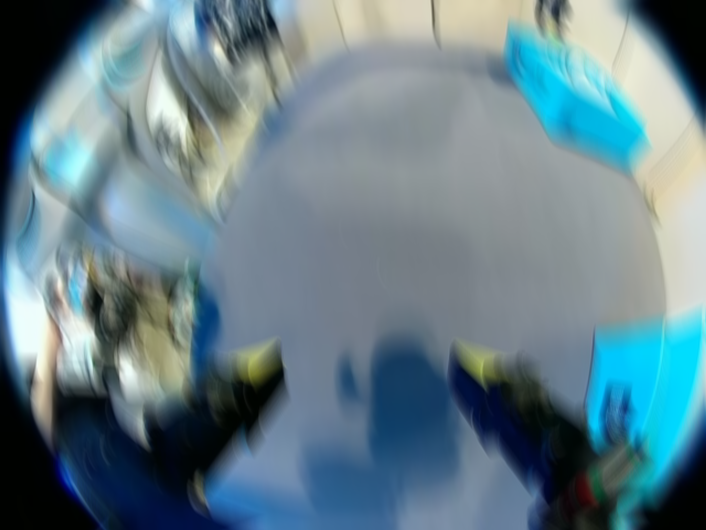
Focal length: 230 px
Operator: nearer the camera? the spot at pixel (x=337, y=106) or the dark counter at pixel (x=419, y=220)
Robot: The dark counter at pixel (x=419, y=220) is the nearer one.
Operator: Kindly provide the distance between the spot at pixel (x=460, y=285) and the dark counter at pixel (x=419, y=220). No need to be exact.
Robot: Straight line: 10 cm.
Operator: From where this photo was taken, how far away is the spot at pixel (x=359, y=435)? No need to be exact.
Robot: I'd say 24 cm.
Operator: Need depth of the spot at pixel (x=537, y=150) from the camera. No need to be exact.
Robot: It's roughly 30 cm from the lens.
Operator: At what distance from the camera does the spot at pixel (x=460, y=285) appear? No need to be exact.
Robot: Somewhere near 27 cm.
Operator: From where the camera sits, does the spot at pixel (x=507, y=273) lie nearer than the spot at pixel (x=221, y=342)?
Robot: yes
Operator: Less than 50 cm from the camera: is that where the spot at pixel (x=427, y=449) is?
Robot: yes
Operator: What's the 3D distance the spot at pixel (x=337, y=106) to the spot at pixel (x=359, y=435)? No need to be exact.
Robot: Best guess: 58 cm.
